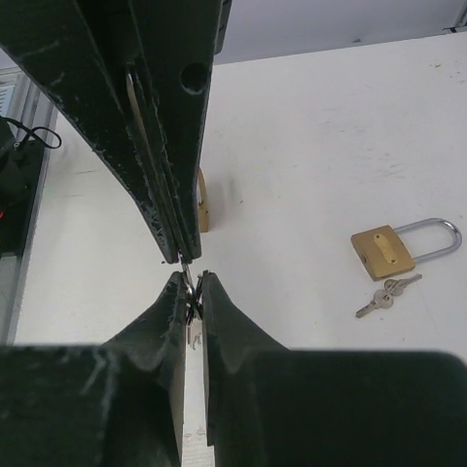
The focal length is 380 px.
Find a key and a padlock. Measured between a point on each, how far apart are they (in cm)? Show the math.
Key: pixel (382, 299), depth ≈ 39.7 cm
Padlock: pixel (384, 255), depth ≈ 40.8 cm
Difference across the image ≈ 4.6 cm
Depth difference = 40.8 − 39.7 = 1.1 cm
Total distance = √(difference across the image² + depth difference²) = √(4.6² + 1.1²) = 4.7 cm
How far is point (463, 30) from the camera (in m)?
0.638
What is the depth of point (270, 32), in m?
0.681
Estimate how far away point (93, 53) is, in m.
0.086
